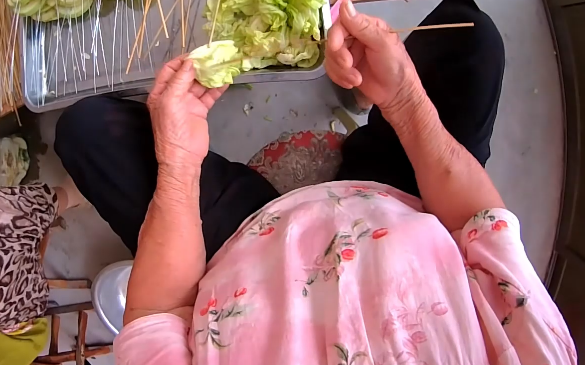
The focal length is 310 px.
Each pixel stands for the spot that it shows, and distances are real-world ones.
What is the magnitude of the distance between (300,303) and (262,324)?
3.4cm

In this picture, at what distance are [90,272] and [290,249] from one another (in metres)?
0.85

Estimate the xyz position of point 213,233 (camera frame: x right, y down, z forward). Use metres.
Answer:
(-0.095, 0.063, 0.360)

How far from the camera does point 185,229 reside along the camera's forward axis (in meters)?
0.31

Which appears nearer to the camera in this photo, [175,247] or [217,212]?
[175,247]

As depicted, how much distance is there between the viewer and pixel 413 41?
38.4 centimetres

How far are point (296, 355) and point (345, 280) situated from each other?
70 millimetres

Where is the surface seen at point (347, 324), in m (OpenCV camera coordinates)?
(0.044, 0.101, 0.204)

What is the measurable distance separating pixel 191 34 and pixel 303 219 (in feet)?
1.04

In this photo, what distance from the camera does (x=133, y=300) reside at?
28.9 centimetres

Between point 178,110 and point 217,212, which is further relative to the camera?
point 217,212

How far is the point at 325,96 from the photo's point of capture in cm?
72.7

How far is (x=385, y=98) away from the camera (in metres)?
0.31

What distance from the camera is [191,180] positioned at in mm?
320

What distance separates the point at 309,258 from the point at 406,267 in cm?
8.9

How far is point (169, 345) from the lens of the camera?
220 millimetres

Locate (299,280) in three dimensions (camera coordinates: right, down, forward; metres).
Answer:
(0.008, 0.082, 0.249)

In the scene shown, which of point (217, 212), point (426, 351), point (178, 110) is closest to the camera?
point (426, 351)

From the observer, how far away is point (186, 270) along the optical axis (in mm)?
308

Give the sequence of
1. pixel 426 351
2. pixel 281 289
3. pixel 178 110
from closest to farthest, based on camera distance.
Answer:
pixel 426 351
pixel 281 289
pixel 178 110

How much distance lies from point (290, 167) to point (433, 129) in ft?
0.74

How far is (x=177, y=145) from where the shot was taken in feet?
0.98
